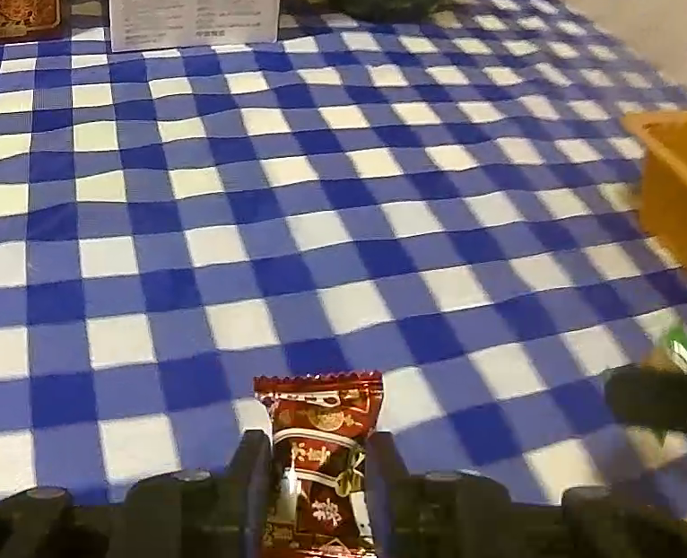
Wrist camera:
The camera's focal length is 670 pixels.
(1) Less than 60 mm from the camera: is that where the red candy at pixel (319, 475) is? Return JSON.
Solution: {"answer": false}
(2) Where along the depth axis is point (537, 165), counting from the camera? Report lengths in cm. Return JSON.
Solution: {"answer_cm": 44.1}
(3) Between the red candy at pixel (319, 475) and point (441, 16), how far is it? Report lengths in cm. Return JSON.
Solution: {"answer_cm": 56.2}
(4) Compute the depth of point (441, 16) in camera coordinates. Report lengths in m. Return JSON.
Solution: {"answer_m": 0.613}
